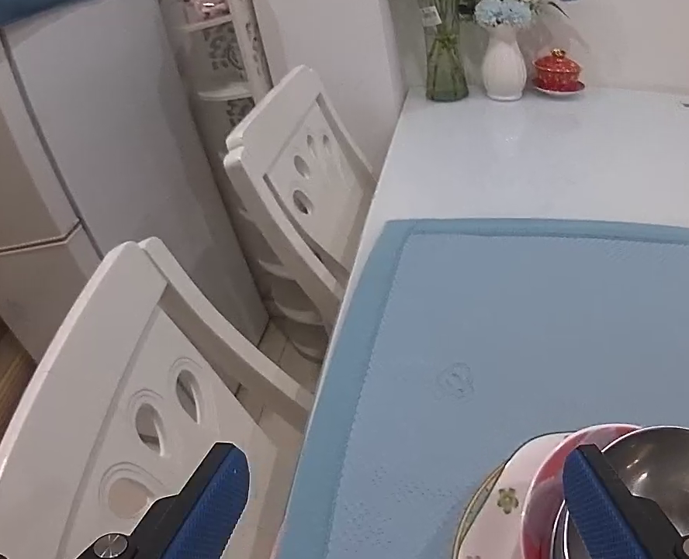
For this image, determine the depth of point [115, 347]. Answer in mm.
341 millimetres
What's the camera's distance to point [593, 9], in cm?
79.9 centimetres
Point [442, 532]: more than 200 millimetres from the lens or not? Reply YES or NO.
YES
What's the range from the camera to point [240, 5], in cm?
76.9 centimetres
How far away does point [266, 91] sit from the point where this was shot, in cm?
89.3 centimetres
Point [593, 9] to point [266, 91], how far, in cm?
70.8 centimetres
